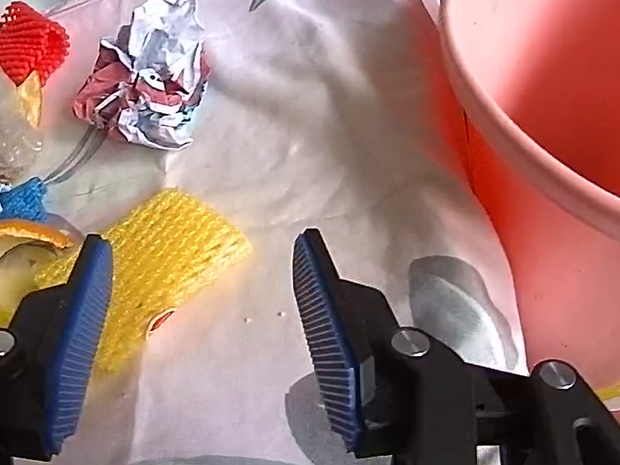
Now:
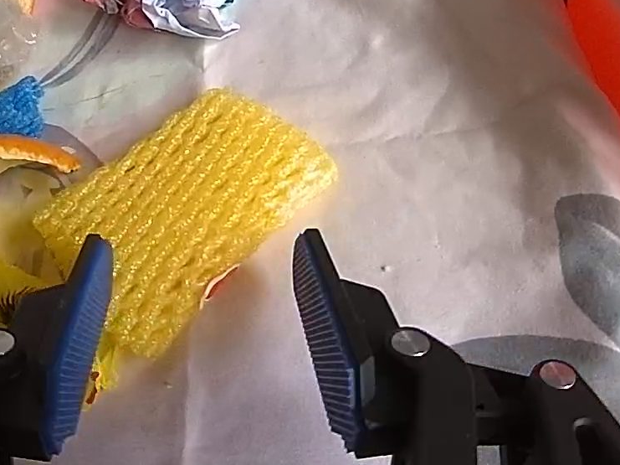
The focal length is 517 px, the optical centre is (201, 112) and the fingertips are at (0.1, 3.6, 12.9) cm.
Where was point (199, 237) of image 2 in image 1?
[146, 288]
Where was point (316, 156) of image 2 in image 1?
[234, 235]
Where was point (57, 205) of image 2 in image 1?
[51, 269]
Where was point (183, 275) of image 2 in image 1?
[134, 314]
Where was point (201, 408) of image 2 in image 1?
[147, 412]
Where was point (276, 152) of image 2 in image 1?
[205, 232]
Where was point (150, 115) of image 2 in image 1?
[125, 206]
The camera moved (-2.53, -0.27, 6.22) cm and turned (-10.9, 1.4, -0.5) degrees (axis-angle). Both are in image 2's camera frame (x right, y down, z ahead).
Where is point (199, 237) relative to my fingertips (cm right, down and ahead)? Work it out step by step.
In image 1: (146, 288)
Lens distortion: small
Without the rotation = (146, 288) rotated by (10.9, -1.4, 0.5) degrees = (135, 184)
Shift in x = 135 - 199 = -64 px
Pixels from centre = 135 - 201 = -66 px
Depth = (focal length * move right - pixels from centre * move ahead) / shift = (517 * (-2.53) - (-66) * 6.22) / (-64) = (-1308.01 - (-410.52)) / (-64) = -897.49 / (-64) = 14.0 cm
Right of the camera = (x - centre x) * depth / focal length = (199 - 201) * 14.0 / 517 = -0.1 cm
Down from the camera = (y - centre y) * depth / focal length = (237 - 112) * 14.0 / 517 = 3.4 cm
Offset = (right, down, depth) - fingertips = (-0.1, 3.4, 14.0) - (0.1, 3.6, 12.9) = (-0.2, -0.2, 1.1) cm
Is that point where the fingertips would close? maybe
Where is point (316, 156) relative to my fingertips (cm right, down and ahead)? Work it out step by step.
In image 1: (234, 235)
Lens distortion: small
Without the rotation = (234, 235) rotated by (10.9, -1.4, 0.5) degrees = (220, 135)
Shift in x = 220 - 316 = -96 px
Pixels from centre = 220 - 201 = 19 px
Depth = (focal length * move right - pixels from centre * move ahead) / shift = (517 * (-2.53) - 19 * 6.22) / (-96) = (-1308.01 - 118.18) / (-96) = -1426.19 / (-96) = 14.9 cm
Right of the camera = (x - centre x) * depth / focal length = (316 - 201) * 14.9 / 517 = 3.3 cm
Down from the camera = (y - centre y) * depth / focal length = (156 - 112) * 14.9 / 517 = 1.3 cm
Offset = (right, down, depth) - fingertips = (3.3, 1.3, 14.9) - (0.1, 3.6, 12.9) = (3.2, -2.3, 2.0) cm
Is that point where the fingertips would close? no
